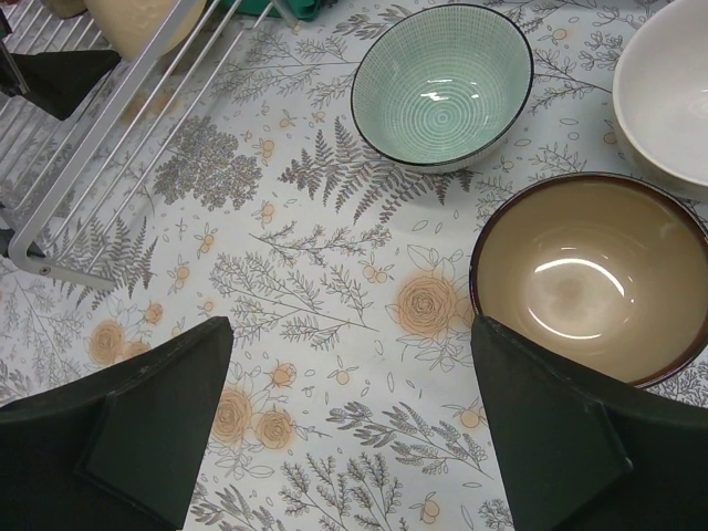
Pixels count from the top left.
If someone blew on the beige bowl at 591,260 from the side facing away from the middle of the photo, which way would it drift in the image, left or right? Left
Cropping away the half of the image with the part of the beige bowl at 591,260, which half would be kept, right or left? Left
